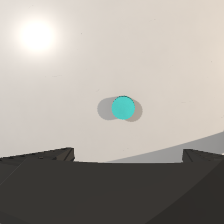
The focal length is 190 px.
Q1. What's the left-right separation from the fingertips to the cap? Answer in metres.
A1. Left: 0.010 m.

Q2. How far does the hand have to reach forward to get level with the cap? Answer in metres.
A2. 0.219 m.

